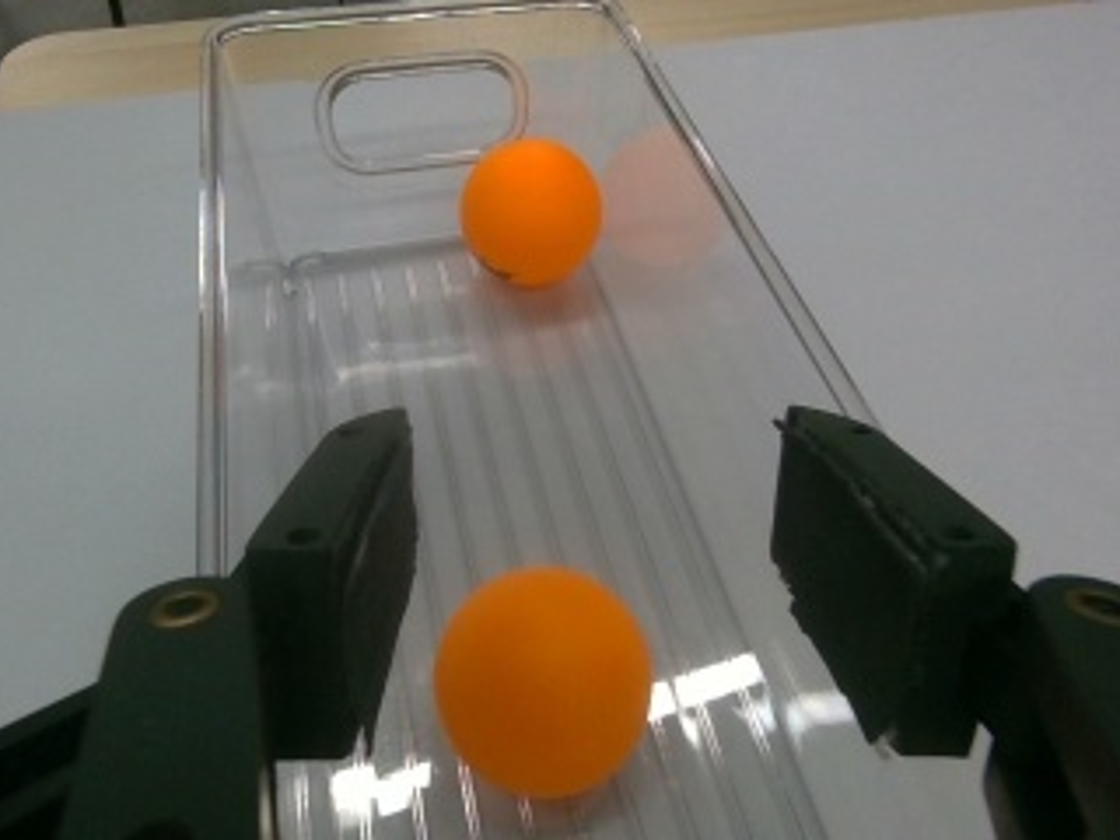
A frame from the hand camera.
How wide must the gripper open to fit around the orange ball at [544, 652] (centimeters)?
Side to side, the width of the orange ball at [544, 652] is about 3.8cm.
